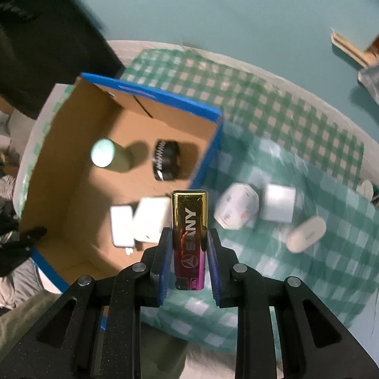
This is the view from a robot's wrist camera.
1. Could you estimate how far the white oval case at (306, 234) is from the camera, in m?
0.229 meters.
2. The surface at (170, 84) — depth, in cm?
68.3 centimeters.
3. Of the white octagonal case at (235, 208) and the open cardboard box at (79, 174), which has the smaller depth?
The white octagonal case.
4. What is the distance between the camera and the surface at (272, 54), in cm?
46.3 centimeters.
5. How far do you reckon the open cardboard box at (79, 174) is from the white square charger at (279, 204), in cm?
36.3 centimeters.
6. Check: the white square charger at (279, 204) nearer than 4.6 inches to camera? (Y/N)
N.
